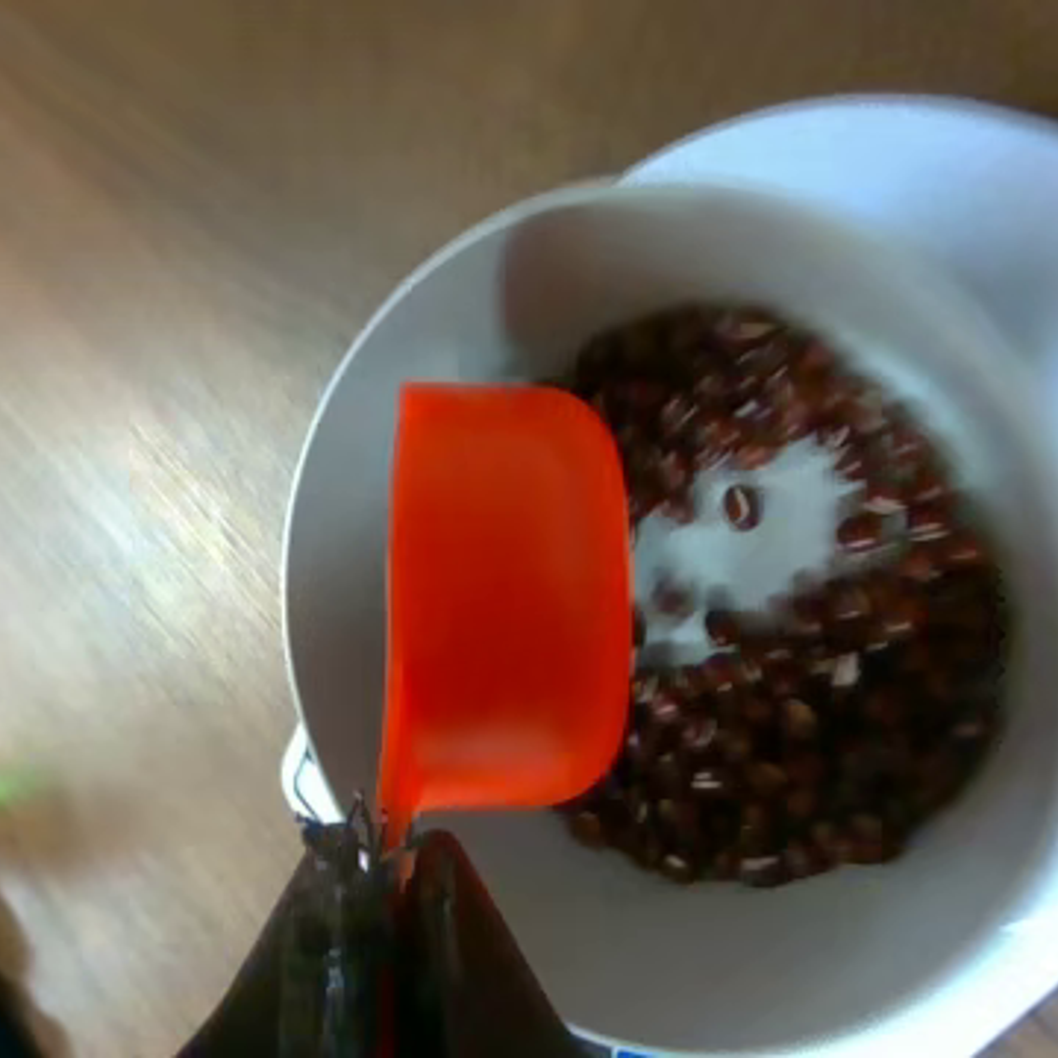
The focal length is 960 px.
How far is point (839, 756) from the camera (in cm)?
14.9
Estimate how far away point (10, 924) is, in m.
0.40
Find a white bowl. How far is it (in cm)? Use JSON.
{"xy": [709, 968], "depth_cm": 13.8}
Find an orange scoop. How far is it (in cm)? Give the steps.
Location: (506, 553)
Opposite edges: (389, 613), (630, 622)
Size in pixels = sqrt((630 - 389)^2 + (622 - 613)^2) = 241 px
True size ≈ 2.6 cm
Depth = focal length * true size / size in pixels = 960 * 2.6 / 241 = 10.4 cm
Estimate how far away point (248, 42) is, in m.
0.29
